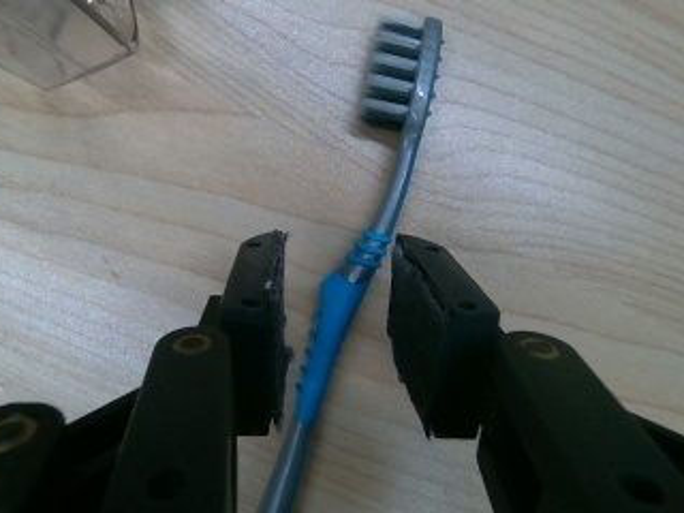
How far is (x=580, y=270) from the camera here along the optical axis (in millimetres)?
135

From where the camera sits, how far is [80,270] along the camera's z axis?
0.12 metres

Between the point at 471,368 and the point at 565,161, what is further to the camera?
the point at 565,161

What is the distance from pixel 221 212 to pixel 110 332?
44mm

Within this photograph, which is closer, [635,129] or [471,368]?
[471,368]

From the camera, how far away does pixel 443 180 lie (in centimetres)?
12.9

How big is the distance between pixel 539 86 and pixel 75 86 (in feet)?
0.41

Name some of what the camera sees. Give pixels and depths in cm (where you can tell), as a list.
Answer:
- glass mug (50, 33)
- toothbrush (398, 184): 12.1 cm

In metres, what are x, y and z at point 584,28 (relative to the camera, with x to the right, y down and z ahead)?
(0.066, -0.062, 0.133)

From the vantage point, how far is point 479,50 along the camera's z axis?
129 mm

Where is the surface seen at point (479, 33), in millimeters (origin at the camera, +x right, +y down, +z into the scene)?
(37, -61, 129)

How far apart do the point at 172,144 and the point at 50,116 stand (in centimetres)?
3.3

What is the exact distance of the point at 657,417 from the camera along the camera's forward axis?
13.9cm

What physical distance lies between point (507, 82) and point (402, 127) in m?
0.03

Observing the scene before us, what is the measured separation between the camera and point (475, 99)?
130 mm

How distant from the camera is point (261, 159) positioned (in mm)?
123

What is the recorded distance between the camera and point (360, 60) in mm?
126
